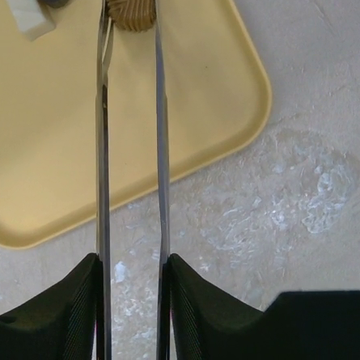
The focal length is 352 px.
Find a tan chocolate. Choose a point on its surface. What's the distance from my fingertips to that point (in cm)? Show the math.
Where the fingertips would meet: at (134, 257), depth ≈ 14.6 cm
Tan chocolate: at (130, 5), depth ≈ 21.1 cm
Ahead = object depth − fingertip depth = 21.1 − 14.6 = 6.5 cm
Right of the fingertips ≈ -0.3 cm
Down from the fingertips ≈ -13.5 cm
Total distance = √(ahead² + right² + down²) = √(6.5² + (-0.3)² + (-13.5)²) = 15.0 cm
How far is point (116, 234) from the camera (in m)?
0.254
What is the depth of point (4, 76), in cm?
24.2
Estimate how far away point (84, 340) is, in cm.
9.6
